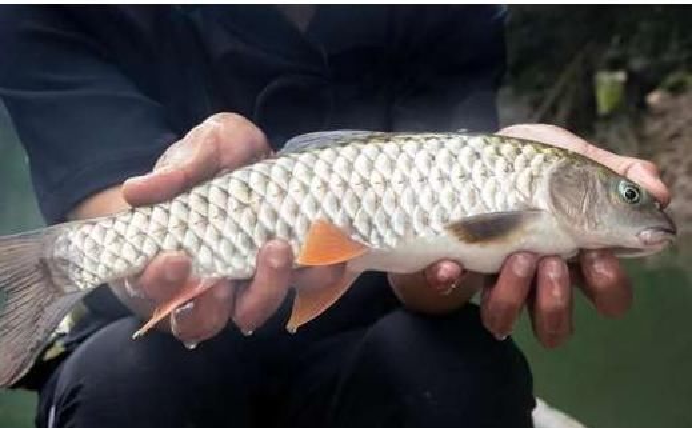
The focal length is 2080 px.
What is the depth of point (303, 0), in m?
1.519
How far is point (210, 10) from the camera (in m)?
1.493
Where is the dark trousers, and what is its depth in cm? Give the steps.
Pixel: (298, 378)
Edge pixels: (46, 386), (530, 374)
Size in the image = sqrt((530 - 46)**2 + (386 - 374)**2) = 484 px
Actual size ~ 32.0 cm
Distance from the camera = focal length * actual size / size in the image = 2080 * 32.0 / 484 = 137.5 cm
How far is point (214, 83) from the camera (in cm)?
149.4
